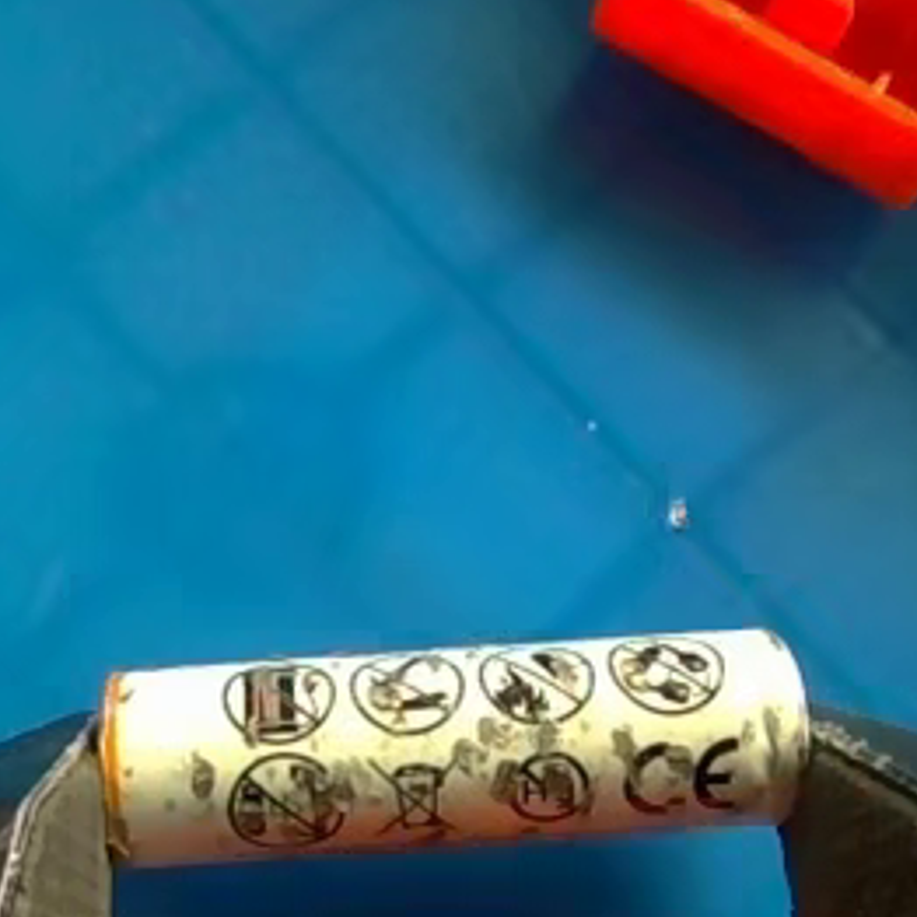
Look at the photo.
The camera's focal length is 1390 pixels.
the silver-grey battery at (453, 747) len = 4.9 centimeters
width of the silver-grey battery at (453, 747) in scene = 1.4 centimeters
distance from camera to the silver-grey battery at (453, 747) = 9.4 centimeters
